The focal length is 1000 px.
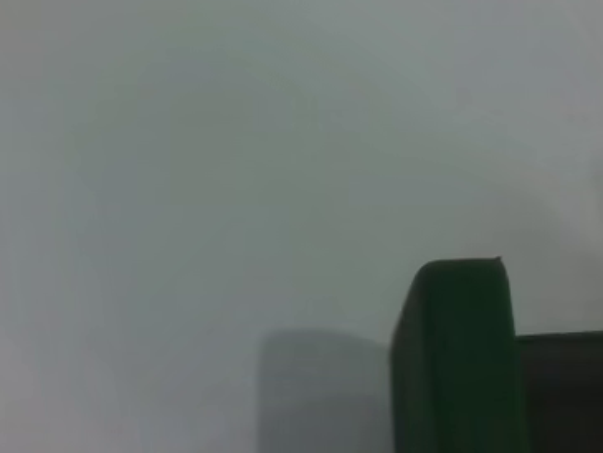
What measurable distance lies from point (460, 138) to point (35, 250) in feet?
0.450

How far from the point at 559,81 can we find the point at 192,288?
132mm

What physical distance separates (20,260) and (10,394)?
4.1 centimetres

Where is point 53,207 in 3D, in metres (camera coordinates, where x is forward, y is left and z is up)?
(0.316, 0.079, 0.006)

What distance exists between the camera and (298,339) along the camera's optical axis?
0.983 ft

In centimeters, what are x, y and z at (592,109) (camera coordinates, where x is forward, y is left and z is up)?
(32.0, -9.0, 3.6)

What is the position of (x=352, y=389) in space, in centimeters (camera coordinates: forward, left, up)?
(29.5, -1.5, -4.7)

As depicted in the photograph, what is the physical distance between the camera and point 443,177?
0.313 metres

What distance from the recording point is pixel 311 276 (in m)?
0.305

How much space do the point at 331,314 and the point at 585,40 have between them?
0.121m

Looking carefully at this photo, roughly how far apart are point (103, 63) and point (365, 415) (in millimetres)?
143

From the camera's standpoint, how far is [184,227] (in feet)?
1.022

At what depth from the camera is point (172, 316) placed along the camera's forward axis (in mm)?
303

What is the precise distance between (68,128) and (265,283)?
8.4 cm

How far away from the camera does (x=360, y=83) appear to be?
32.5cm

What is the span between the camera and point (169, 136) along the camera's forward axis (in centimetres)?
32.2

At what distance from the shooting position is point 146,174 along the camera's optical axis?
0.318 meters

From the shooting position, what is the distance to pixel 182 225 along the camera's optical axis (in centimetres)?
31.2
